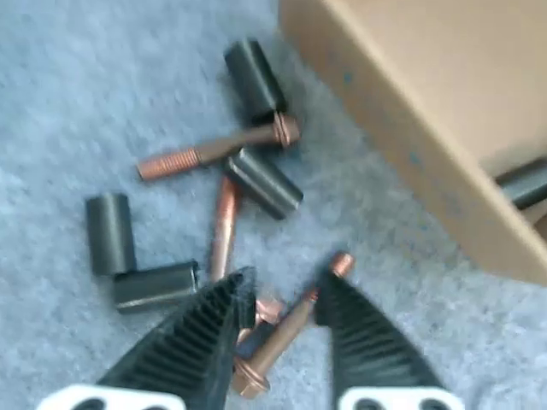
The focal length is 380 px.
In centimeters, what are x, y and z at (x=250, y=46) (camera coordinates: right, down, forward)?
(-1.5, -7.0, 17.1)

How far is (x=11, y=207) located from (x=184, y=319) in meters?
0.125

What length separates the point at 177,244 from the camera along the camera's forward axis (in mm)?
174

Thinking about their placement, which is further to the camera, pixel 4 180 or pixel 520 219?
pixel 4 180

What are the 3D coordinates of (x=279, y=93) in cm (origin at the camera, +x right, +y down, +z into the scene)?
(-0.2, -4.9, 17.0)

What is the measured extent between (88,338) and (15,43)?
14.3cm

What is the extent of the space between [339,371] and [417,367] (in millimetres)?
17

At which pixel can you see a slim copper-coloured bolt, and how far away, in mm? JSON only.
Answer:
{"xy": [281, 335], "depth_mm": 162}

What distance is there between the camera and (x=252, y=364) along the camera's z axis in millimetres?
159

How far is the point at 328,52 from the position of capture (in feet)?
0.519

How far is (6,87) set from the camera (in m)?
0.180

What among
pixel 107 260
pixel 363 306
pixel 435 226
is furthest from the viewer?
pixel 435 226

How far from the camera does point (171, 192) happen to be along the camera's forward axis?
17.6cm

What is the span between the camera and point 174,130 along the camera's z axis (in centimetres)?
18.0

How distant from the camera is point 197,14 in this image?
7.37 inches

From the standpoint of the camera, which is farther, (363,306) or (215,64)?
(215,64)

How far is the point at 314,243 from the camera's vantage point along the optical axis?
17.6 cm

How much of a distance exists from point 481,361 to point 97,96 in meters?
0.213
